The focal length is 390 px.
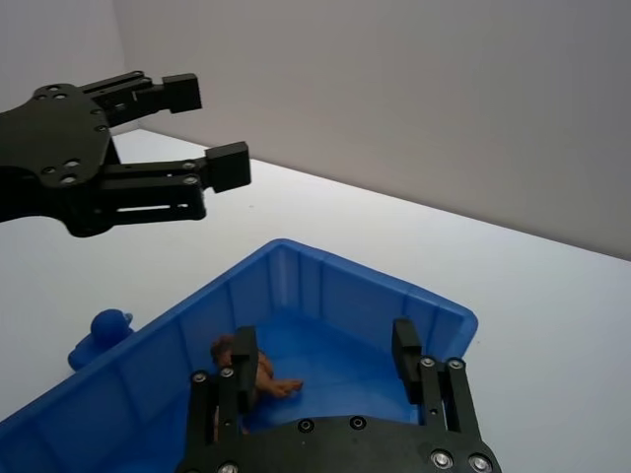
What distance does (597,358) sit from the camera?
12.60 inches

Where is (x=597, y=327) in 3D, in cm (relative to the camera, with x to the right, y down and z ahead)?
(25.8, 8.3, 34.9)

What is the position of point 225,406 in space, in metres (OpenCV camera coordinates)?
(-0.028, 0.055, 0.125)

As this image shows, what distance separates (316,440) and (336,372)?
214mm

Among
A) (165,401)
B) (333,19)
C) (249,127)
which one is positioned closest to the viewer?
(165,401)

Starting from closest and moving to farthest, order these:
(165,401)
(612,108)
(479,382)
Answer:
(165,401), (479,382), (612,108)

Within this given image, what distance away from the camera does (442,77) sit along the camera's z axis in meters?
0.469

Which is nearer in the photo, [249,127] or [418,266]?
[418,266]

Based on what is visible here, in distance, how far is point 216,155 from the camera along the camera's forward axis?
0.544ft

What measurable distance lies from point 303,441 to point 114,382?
0.616 ft

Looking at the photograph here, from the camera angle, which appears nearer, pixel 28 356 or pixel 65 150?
pixel 65 150

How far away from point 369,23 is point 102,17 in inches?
20.94

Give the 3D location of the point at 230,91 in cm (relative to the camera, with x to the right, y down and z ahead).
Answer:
(-14.3, -25.1, 66.5)

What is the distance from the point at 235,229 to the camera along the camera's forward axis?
1.635 feet

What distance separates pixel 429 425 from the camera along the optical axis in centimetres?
11.7

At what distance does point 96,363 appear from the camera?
0.764ft

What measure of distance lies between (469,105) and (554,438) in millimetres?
360

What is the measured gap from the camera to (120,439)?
255 millimetres

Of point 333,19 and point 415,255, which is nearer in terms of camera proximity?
point 415,255

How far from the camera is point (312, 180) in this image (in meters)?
0.620

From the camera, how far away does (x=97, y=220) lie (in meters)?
0.154

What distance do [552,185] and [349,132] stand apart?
27.6 cm

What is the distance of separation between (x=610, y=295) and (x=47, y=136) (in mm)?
477
